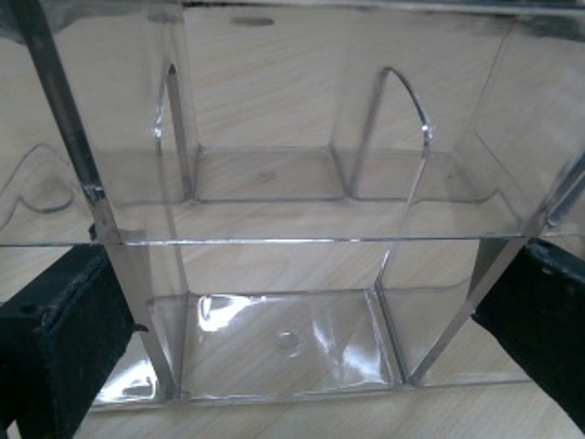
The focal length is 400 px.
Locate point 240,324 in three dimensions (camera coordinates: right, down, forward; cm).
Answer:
(-2.0, 4.0, 15.1)

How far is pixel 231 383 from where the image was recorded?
0.441ft

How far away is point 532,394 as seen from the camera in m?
0.141

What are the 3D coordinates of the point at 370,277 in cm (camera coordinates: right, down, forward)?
(3.3, 2.5, 17.4)

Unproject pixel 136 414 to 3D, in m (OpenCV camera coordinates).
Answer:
(-0.050, 0.063, 0.124)

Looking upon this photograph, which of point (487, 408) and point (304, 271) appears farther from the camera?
point (304, 271)

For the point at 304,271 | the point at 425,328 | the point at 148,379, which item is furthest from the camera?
the point at 304,271

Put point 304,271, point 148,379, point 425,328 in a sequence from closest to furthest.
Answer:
1. point 148,379
2. point 425,328
3. point 304,271

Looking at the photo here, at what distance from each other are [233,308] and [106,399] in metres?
0.054

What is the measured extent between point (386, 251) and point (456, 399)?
68 millimetres

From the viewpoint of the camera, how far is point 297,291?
0.165 meters

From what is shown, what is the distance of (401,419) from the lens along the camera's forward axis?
0.429ft

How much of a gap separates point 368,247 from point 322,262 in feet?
0.081

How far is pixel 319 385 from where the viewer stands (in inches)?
5.38

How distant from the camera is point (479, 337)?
0.152m

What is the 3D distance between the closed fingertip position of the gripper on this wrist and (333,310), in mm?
57

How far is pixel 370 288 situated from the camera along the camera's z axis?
6.66 inches

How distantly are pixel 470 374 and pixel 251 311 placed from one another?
0.083 m

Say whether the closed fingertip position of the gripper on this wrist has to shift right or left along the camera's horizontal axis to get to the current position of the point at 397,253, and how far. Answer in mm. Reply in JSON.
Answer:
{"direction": "right", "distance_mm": 43}

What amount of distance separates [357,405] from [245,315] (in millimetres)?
51

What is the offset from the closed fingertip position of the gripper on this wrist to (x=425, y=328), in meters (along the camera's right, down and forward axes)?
(0.043, 0.033, 0.034)

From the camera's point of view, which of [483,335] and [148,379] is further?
[483,335]

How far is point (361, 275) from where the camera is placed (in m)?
0.174

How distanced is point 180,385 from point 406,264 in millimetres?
108

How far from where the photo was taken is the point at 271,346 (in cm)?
14.6

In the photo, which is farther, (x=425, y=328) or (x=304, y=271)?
(x=304, y=271)
